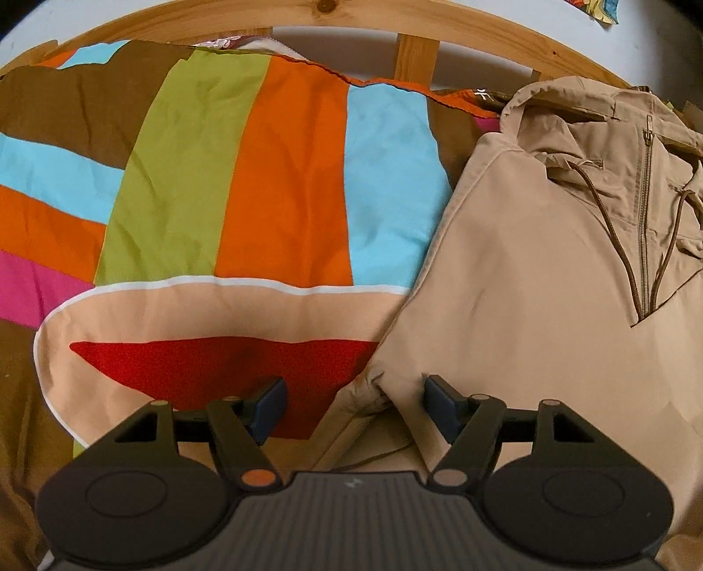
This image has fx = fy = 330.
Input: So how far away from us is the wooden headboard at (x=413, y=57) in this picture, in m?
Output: 0.296
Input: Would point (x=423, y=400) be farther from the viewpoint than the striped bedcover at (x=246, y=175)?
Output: No
